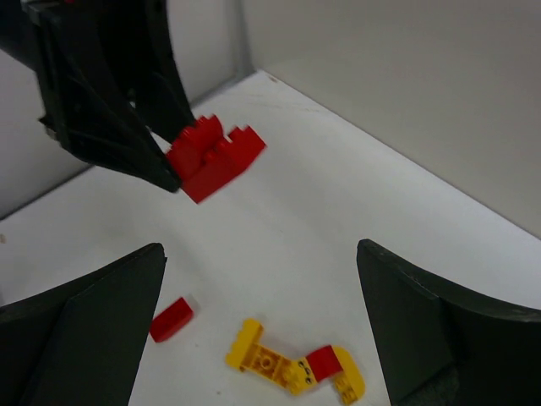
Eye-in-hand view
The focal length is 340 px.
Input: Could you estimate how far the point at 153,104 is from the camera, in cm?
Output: 25.3 cm.
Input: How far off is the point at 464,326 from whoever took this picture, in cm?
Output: 6.7 cm.
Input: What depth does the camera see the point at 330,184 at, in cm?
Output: 59.9 cm.
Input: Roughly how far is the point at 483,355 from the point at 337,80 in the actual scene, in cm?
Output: 64.6 cm.
